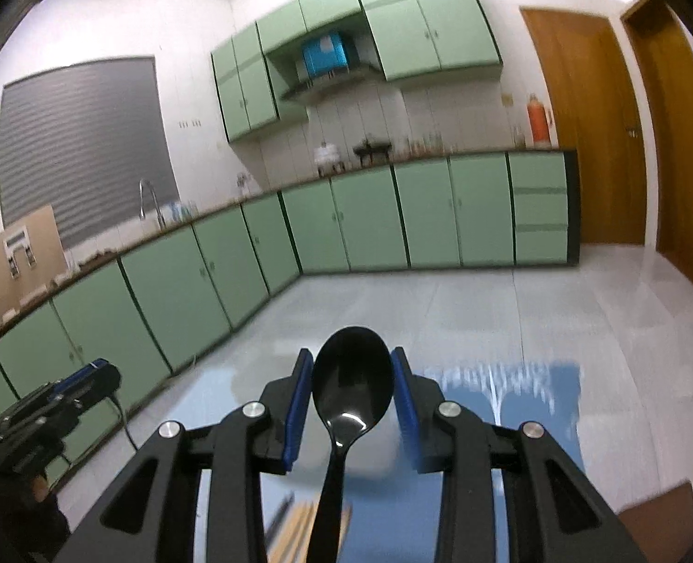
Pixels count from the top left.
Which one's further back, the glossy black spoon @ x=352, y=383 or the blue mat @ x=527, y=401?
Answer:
the blue mat
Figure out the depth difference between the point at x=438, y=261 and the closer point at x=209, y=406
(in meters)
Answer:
1.46 metres
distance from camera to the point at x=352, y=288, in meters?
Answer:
1.97 metres
